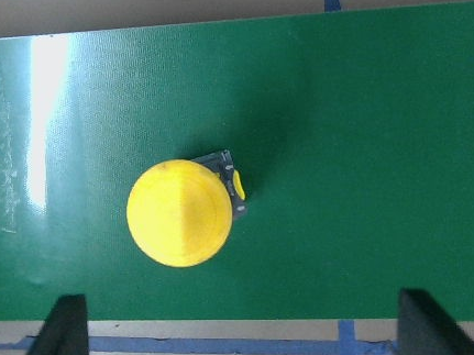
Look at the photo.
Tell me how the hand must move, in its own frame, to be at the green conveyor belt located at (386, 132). Go 7.6 cm right, 4.2 cm up and 9.0 cm forward.
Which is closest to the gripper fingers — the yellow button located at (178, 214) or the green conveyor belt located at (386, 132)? It's the yellow button that's closer.
